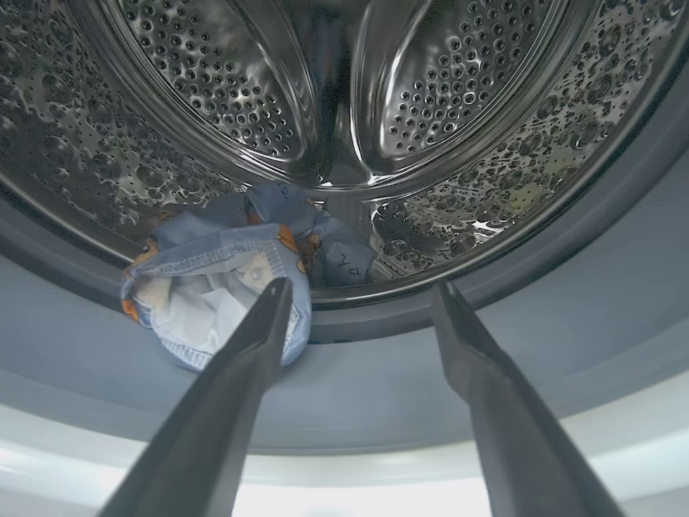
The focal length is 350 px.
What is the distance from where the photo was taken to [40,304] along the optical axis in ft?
0.63

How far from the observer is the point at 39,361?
0.18m

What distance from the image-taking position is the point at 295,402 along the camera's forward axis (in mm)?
185

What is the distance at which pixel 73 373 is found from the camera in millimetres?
185

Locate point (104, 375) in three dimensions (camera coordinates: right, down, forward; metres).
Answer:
(-0.124, 0.060, 0.190)

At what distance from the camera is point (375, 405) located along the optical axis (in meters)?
0.17

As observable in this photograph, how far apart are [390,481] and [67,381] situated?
179 millimetres

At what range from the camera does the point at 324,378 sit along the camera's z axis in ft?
0.62

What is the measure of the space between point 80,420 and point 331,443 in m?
0.12

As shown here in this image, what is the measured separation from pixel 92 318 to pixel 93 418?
0.05m

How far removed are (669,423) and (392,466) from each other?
5.10 inches

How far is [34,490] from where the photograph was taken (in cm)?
21.8

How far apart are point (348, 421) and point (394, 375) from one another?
0.03 m

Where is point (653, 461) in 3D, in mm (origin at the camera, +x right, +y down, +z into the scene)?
(127, 84, 131)

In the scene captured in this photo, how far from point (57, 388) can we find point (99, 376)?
0.02 m

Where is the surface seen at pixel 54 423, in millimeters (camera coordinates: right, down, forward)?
(-144, 82, 181)

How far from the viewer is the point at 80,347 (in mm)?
193

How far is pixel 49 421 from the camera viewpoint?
0.592ft
